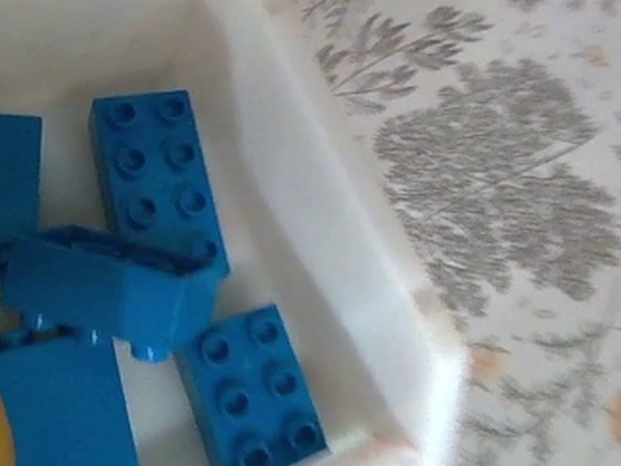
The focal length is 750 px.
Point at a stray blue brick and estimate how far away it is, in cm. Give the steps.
Pixel: (244, 378)
Endpoints: (197, 418), (303, 378)
Apparent size = √((303 - 197)² + (418 - 378)²) = 113 px
Actual size ≈ 3.3 cm
Depth = focal length × actual size / apparent size = 750 × 3.3 / 113 = 21.9 cm
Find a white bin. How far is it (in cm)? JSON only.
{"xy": [39, 27], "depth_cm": 20.5}
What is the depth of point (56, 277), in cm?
19.1
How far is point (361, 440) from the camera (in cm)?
22.5
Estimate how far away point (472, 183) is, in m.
0.302
